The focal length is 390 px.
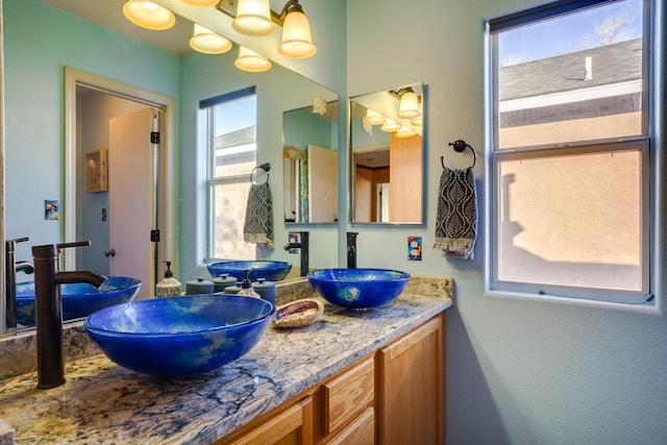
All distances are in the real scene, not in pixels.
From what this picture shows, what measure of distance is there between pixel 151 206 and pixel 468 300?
1.46 m

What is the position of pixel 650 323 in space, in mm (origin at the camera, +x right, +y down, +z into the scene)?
(1229, 391, 1506)

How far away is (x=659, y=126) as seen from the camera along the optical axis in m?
1.52

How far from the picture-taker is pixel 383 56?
2.17 meters

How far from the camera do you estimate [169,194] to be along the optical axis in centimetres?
144

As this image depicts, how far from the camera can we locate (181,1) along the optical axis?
1.42m

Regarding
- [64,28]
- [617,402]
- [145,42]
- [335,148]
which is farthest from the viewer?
[335,148]

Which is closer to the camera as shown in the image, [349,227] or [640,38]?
[640,38]

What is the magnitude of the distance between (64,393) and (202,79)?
1142 mm

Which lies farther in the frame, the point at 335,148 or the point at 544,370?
the point at 335,148

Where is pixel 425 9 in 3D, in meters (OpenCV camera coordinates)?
(0.48, -1.11, 2.02)

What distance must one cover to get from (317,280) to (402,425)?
640 mm

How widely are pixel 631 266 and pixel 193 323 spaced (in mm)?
1739

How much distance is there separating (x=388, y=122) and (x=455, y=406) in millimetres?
1507

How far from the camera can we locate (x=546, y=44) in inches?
71.9

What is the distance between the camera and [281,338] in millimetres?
1251

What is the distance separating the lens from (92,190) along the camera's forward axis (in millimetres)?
1175

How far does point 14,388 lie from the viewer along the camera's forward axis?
0.88 m

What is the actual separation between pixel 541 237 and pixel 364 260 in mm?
912

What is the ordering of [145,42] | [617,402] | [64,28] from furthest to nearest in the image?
[617,402] → [145,42] → [64,28]

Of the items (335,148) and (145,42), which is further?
(335,148)

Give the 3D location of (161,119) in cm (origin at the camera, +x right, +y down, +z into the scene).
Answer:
(-62, -37, 139)

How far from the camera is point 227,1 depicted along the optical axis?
1.59m
